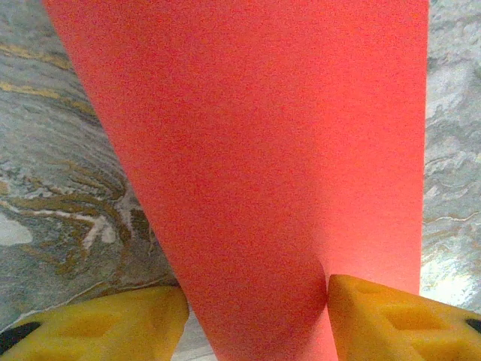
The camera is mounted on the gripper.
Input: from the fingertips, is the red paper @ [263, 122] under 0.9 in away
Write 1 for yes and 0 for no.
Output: 0
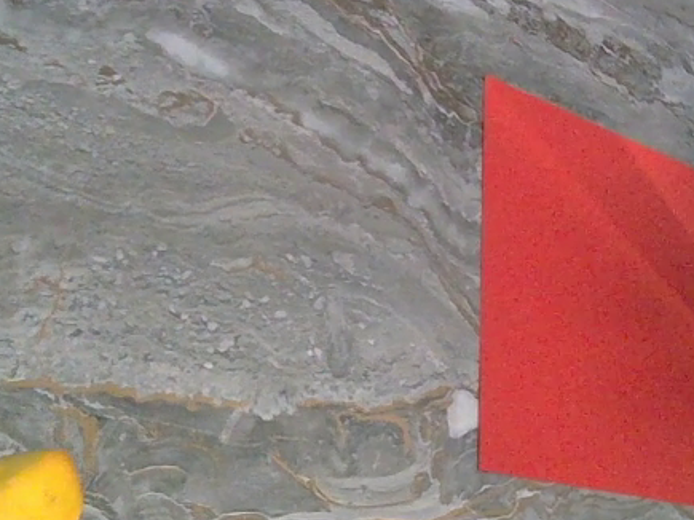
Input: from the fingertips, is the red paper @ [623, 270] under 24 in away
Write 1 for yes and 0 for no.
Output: 1
